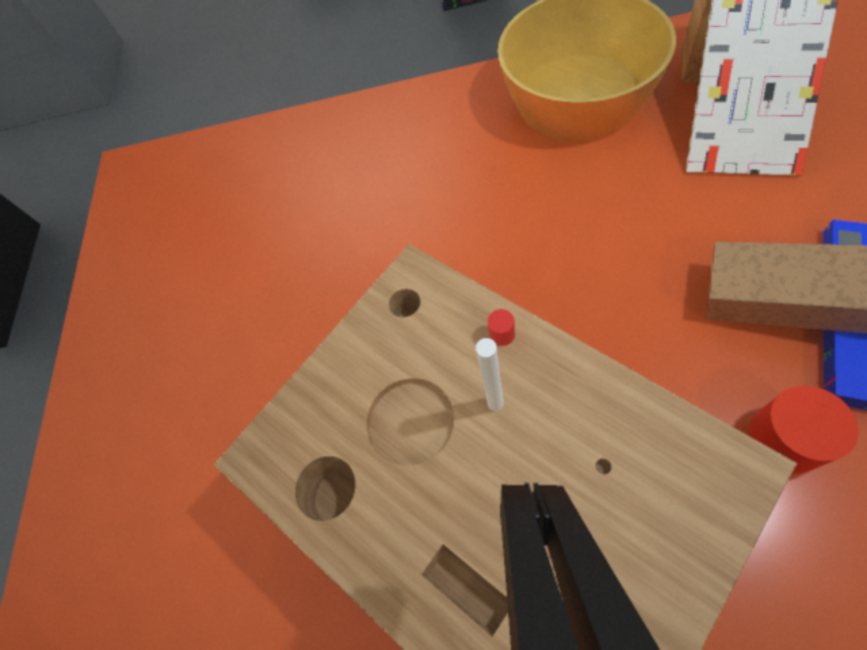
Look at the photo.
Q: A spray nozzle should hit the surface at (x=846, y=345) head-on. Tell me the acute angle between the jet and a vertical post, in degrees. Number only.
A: 0
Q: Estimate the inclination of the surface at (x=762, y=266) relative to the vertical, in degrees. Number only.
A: 79
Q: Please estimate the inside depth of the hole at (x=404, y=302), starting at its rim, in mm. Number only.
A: 22
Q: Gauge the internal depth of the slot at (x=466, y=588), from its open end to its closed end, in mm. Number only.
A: 16
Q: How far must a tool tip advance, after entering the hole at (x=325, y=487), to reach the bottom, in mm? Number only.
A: 27
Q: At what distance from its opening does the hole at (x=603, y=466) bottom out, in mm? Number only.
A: 6
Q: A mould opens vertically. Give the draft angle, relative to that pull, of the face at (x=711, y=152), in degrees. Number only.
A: 50
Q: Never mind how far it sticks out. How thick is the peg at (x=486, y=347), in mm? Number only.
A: 7
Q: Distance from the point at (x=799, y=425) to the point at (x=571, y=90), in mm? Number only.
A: 305
